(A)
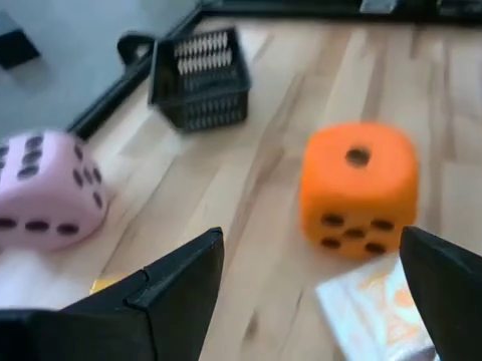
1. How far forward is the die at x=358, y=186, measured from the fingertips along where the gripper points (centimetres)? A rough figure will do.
10 cm
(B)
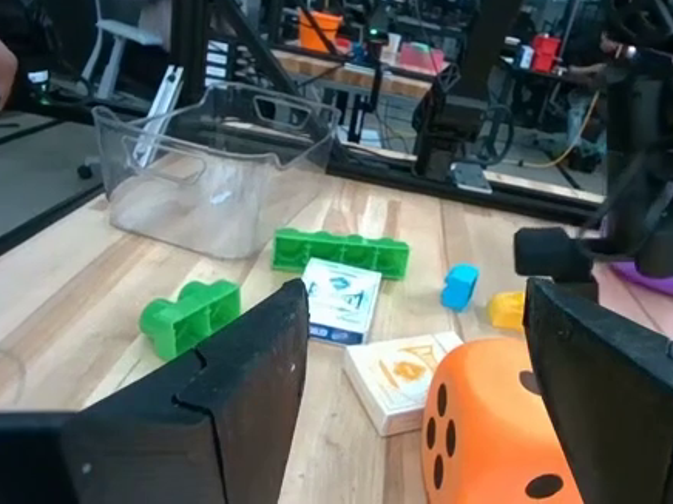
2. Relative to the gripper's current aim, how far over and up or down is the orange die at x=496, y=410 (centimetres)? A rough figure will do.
4 cm right / 11 cm down
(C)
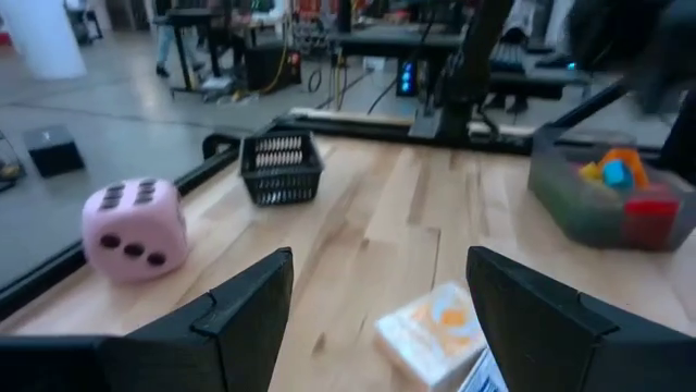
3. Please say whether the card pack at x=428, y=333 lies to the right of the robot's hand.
yes
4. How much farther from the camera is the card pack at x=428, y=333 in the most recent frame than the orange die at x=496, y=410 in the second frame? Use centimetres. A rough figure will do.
4 cm
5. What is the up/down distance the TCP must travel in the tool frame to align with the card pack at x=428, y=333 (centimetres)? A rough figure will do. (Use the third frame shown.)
14 cm down
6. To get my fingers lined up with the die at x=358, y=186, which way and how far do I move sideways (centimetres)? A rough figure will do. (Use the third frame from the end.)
4 cm right
